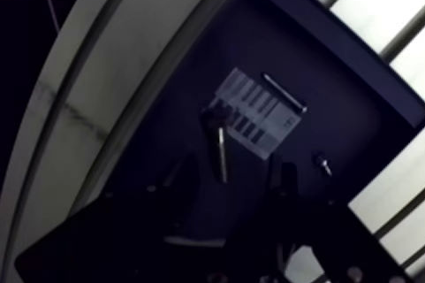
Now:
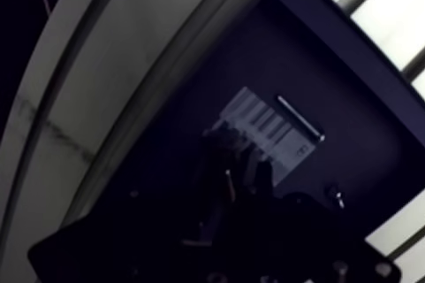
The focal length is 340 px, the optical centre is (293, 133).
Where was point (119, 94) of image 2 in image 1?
[133, 76]
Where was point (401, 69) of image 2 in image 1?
[380, 51]
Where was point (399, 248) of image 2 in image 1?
[389, 222]
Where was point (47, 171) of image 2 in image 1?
[63, 150]
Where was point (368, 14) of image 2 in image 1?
[348, 3]
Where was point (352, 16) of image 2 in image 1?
[334, 5]
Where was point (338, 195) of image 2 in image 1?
[325, 162]
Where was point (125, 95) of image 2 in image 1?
[138, 78]
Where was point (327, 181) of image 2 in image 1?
[314, 150]
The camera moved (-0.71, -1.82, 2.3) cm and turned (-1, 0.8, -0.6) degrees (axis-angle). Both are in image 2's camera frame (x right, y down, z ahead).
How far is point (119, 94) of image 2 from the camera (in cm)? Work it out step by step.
In image 1: (133, 76)
Lens distortion: too large to triangulate
Depth by eye: about 16.6 cm
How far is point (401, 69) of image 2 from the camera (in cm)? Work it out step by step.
In image 1: (380, 51)
Lens distortion: too large to triangulate
Depth by eye: about 17.1 cm
